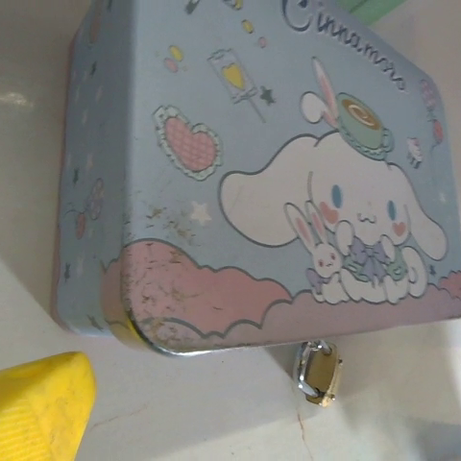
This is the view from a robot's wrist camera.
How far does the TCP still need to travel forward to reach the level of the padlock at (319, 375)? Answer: around 69 mm
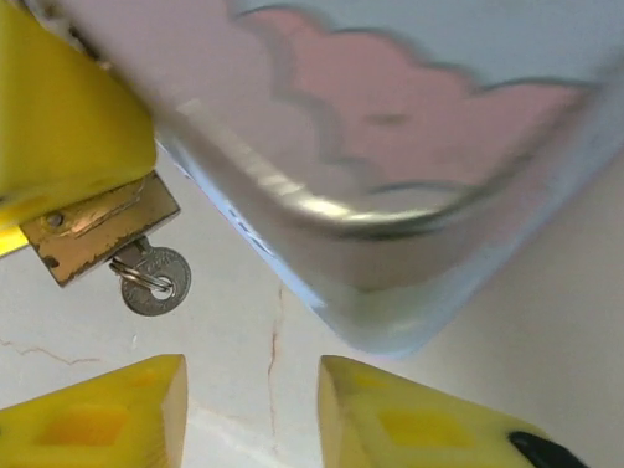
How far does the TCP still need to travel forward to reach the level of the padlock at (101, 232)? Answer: around 17 mm
